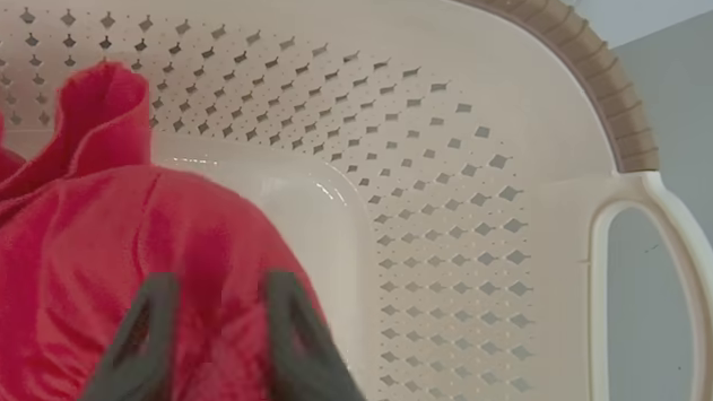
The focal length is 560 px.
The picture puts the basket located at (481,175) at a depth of 21 cm.
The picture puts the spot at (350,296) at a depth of 27 cm.
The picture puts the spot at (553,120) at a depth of 18 cm.
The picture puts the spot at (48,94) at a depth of 19 cm.
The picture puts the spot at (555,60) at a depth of 17 cm.
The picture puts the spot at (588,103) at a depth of 17 cm.
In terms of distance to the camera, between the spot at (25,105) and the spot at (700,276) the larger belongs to the spot at (25,105).
